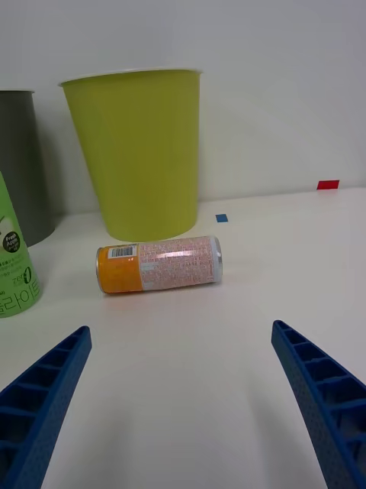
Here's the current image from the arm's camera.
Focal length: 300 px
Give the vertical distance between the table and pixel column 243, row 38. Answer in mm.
Approximately 275 millimetres.
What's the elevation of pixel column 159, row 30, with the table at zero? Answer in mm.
Approximately 296 millimetres.
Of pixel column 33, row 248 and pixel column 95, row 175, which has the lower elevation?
Pixel column 33, row 248.
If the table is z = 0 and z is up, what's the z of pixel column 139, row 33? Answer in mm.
Approximately 295 millimetres.
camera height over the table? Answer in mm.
Approximately 192 millimetres.
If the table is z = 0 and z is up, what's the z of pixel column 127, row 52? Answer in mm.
Approximately 271 millimetres.
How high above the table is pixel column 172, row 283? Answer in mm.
Approximately 15 millimetres.
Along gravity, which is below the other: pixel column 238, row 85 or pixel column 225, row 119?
Pixel column 225, row 119.
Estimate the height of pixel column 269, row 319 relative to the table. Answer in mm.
Approximately 0 millimetres.
